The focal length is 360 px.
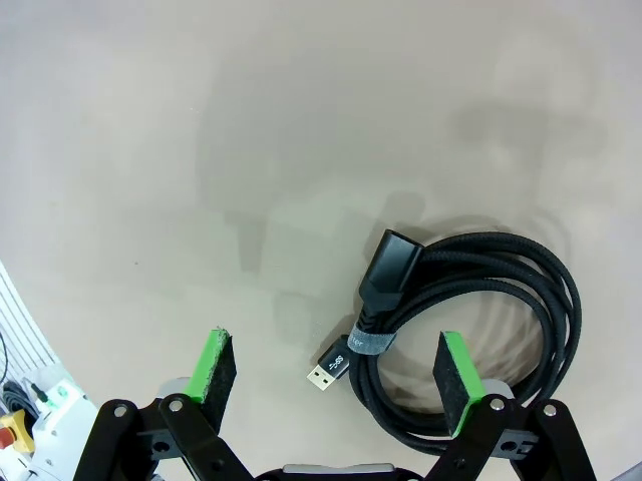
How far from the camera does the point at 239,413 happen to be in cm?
21.0

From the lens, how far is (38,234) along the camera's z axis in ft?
0.577

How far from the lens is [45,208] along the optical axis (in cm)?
16.9

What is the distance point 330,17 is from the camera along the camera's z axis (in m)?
0.129

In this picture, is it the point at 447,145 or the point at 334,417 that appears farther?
the point at 334,417

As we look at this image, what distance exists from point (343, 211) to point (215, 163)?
0.061m

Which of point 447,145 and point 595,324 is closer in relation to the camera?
point 447,145

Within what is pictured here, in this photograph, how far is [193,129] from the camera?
15.0 centimetres

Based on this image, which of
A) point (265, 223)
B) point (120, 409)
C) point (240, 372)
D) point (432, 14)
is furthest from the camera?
point (240, 372)

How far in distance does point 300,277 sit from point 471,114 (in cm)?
10.8

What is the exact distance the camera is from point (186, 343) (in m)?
0.192

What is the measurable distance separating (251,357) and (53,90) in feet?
0.611

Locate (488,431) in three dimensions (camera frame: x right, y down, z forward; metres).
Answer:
(0.043, 0.047, 0.079)

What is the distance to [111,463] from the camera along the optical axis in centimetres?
6.7

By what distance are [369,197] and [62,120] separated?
0.544 ft

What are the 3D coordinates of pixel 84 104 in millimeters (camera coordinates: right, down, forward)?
(-121, -73, 147)

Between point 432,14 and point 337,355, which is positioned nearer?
point 432,14

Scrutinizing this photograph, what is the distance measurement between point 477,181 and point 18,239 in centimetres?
27.1

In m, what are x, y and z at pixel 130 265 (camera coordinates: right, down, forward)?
(-0.103, 0.009, 0.177)

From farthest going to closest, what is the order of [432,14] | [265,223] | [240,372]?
[240,372] > [265,223] > [432,14]

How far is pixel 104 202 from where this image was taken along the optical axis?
0.165 metres

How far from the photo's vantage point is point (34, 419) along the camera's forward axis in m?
0.456
